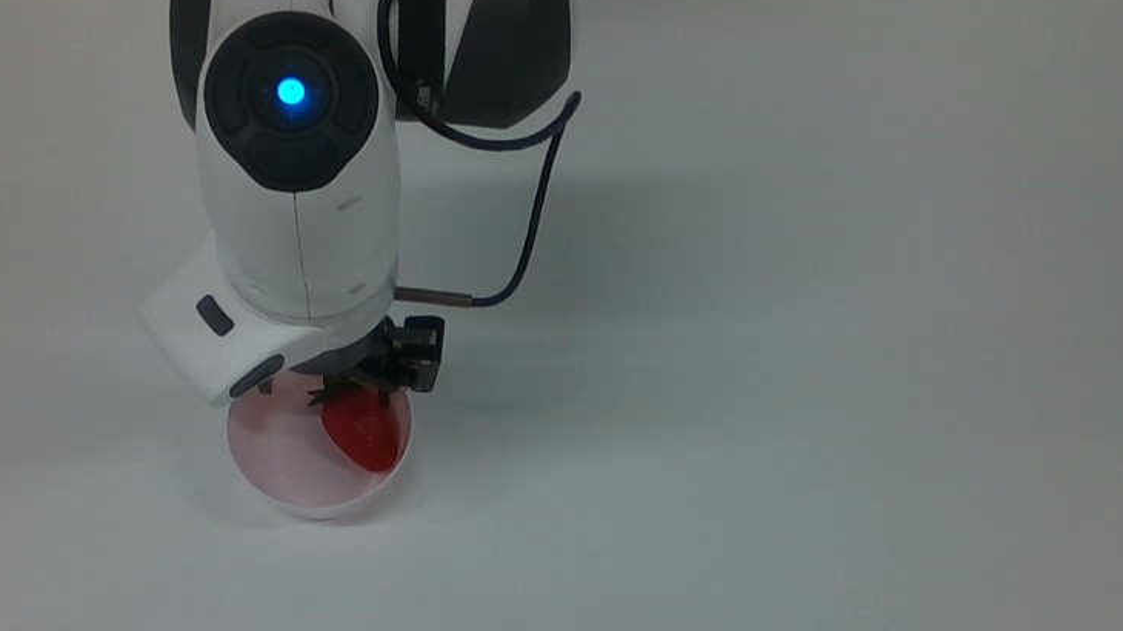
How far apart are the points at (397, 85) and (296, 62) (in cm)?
8.5
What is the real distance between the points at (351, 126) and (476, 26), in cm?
9.5
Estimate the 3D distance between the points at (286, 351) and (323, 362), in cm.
6.4
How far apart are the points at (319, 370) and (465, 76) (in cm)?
19.4
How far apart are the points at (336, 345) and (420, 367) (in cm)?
11.0
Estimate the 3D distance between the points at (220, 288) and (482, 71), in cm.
16.3
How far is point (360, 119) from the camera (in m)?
0.538
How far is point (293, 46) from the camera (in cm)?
53.7
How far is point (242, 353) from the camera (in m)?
0.657
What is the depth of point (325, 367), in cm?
73.3
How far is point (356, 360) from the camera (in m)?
0.741
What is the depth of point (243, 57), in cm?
53.5
